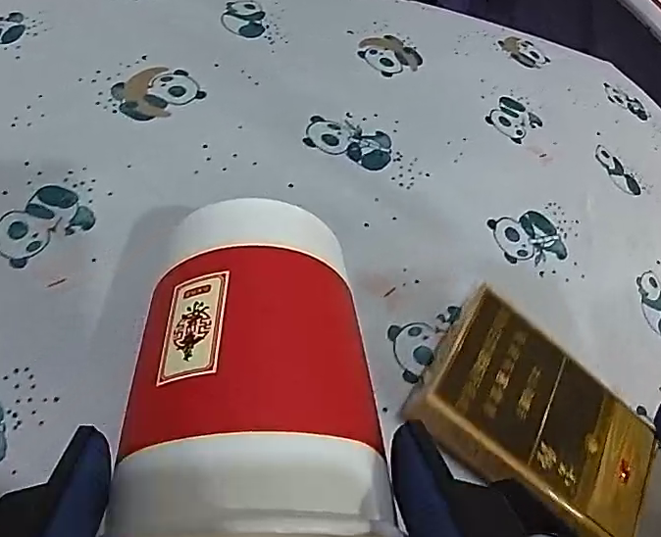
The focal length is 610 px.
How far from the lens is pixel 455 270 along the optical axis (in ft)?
0.718

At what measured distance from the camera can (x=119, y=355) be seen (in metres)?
0.167

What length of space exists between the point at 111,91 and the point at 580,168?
220 mm

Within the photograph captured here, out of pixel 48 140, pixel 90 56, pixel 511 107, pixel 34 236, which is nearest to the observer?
pixel 34 236

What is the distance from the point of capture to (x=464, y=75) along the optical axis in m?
0.291

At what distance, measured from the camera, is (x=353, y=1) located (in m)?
0.304

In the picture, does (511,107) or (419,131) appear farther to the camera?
(511,107)

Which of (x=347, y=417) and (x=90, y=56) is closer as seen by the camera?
(x=347, y=417)

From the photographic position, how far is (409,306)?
20.4 cm

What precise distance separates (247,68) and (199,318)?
0.520 ft

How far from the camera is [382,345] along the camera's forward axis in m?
0.194

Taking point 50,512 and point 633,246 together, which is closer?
point 50,512

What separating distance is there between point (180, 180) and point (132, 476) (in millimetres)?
126

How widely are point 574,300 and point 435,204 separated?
2.70 inches

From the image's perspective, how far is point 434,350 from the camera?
7.73 inches

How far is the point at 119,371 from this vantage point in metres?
0.164

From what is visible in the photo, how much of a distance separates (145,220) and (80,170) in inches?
1.28

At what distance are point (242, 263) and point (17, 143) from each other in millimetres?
121

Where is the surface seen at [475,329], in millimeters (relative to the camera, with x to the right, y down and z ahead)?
(47, 20, 192)

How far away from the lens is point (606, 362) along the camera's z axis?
218 mm

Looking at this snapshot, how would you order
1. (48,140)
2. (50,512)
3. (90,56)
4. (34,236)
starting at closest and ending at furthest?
(50,512) → (34,236) → (48,140) → (90,56)

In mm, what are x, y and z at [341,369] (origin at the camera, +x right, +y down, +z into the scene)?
(2, 21, 122)

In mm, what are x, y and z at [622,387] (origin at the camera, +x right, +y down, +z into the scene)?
(115, 45, 214)
